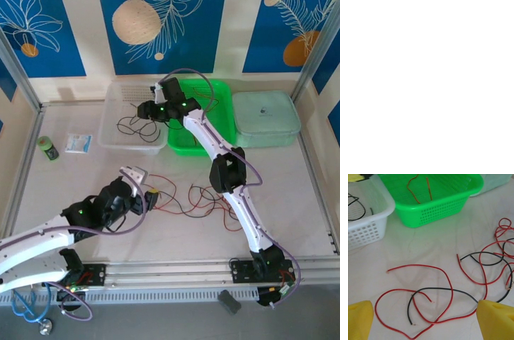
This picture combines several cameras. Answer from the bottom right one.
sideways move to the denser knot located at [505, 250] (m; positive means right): +0.212
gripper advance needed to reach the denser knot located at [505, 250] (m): 0.255
